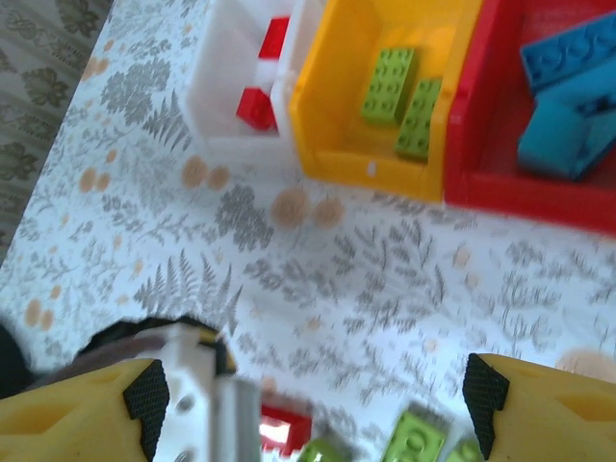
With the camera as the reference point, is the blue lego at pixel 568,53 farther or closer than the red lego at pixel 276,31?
closer
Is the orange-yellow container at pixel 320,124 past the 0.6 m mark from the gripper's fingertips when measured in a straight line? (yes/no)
No
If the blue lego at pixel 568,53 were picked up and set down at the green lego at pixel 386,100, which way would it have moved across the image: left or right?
left
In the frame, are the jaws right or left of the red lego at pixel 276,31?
right
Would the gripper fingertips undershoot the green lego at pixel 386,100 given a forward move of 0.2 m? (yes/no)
Yes
